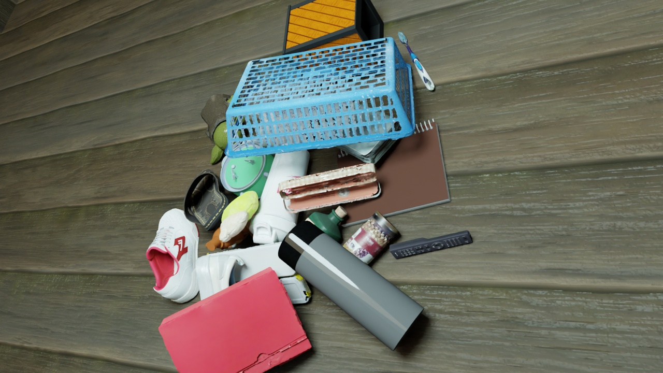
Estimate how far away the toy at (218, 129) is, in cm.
116.2
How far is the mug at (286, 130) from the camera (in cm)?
104.0
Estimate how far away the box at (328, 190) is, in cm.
88.0
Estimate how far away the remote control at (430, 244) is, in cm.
80.2
